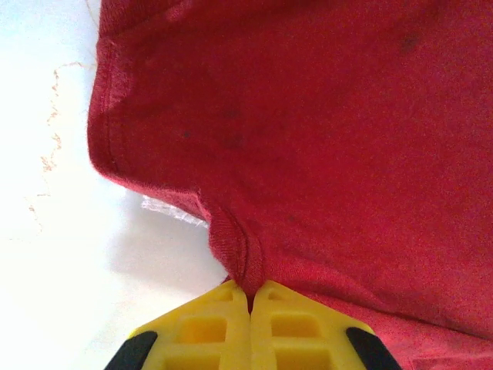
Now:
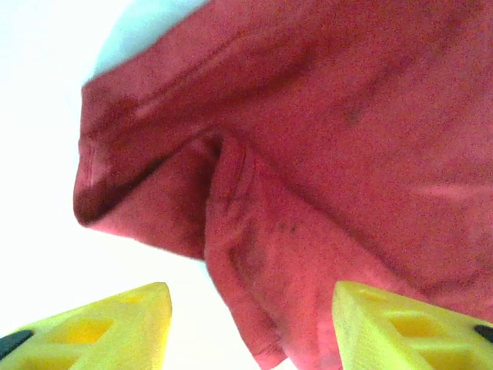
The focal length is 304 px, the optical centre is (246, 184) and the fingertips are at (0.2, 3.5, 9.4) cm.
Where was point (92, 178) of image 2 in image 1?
[112, 90]
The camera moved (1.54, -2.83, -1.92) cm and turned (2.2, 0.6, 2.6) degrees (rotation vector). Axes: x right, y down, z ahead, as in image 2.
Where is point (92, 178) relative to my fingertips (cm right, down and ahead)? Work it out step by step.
In image 1: (112, 90)
Lens distortion: small
Corrected for the turn = (112, 90) rotated by (-2.2, -0.6, -2.6) degrees = (106, 108)
Disparity in y = 108 - 178 = -70 px
Pixels from centre = 108 - 184 = -76 px
Depth = (focal length * move down - pixels from centre * move ahead) / disparity = (304 * (-2.83) - (-76) * (-1.92)) / (-70) = (-860.32 - 145.92) / (-70) = -1006.24 / (-70) = 14.4 cm
Right of the camera = (x - centre x) * depth / focal length = (92 - 246) * 14.4 / 304 = -7.3 cm
Down from the camera = (y - centre y) * depth / focal length = (178 - 184) * 14.4 / 304 = -0.3 cm
From the fingertips = (right, down, depth) - fingertips = (-7.3, -0.3, 14.4) - (0.2, 3.5, 9.4) = (-7.5, -3.8, 5.0) cm
Between the fingers? no
